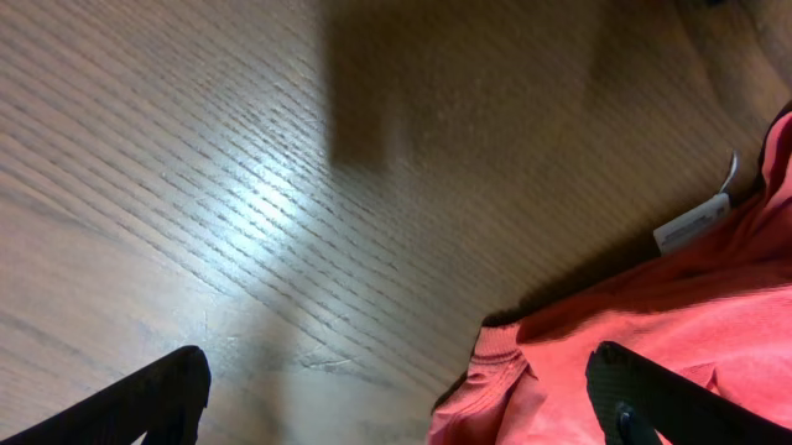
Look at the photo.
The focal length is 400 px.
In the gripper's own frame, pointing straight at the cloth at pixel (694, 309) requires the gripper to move down.
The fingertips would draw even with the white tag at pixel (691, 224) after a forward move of 8.1 centimeters.
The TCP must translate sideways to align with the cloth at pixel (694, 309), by 11.5 centimeters right.
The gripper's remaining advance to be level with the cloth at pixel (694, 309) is 5.3 centimeters.
